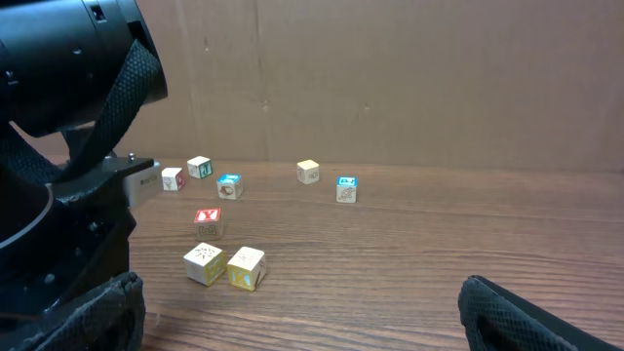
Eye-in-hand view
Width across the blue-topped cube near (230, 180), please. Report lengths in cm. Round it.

Looks like 4 cm.

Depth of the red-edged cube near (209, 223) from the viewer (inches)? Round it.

That's 16 in.

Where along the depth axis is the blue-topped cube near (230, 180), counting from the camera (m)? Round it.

I'd say 0.50 m.

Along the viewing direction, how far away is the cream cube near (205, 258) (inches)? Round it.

Close to 13 in.

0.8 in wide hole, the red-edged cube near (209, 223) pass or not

No.

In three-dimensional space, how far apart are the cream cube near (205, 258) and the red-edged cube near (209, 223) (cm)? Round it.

About 7 cm apart.

